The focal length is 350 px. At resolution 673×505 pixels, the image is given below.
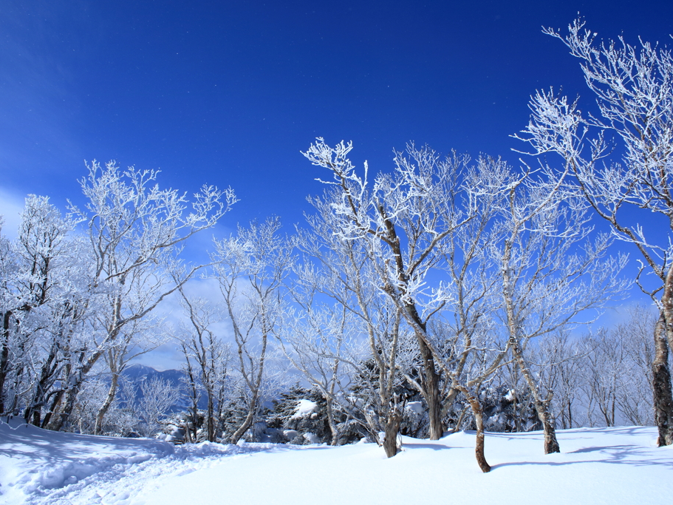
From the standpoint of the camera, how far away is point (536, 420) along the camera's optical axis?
1795 cm

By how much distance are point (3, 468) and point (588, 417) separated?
1001 inches

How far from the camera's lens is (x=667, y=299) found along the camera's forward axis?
5.49 meters

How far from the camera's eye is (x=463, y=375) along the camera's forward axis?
376 inches

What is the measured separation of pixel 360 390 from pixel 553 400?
11.8 meters

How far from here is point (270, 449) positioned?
29.2ft

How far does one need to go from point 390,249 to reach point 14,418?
7583 millimetres

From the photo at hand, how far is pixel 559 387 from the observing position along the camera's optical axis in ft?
63.2

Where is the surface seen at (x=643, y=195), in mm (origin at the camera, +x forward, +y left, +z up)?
(5690, -4931, 913)

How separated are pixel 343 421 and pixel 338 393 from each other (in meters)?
6.23

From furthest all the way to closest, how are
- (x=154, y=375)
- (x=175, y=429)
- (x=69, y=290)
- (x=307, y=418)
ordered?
1. (x=154, y=375)
2. (x=175, y=429)
3. (x=307, y=418)
4. (x=69, y=290)

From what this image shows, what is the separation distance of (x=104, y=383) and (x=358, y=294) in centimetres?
857

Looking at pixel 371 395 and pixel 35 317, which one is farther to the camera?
pixel 371 395

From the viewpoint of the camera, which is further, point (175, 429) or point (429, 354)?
point (175, 429)

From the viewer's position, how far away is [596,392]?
19.8 metres

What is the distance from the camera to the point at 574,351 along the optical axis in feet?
62.4

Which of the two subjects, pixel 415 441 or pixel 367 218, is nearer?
pixel 367 218

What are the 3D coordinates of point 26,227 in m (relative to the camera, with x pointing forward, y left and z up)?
(6.75, 5.93, 0.48)

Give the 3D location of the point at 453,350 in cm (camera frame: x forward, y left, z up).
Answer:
(820, -272, -228)

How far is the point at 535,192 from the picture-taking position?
24.2ft

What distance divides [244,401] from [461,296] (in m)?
14.4

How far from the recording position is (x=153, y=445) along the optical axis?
714 cm

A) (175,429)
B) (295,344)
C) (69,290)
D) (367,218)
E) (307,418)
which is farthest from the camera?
(175,429)
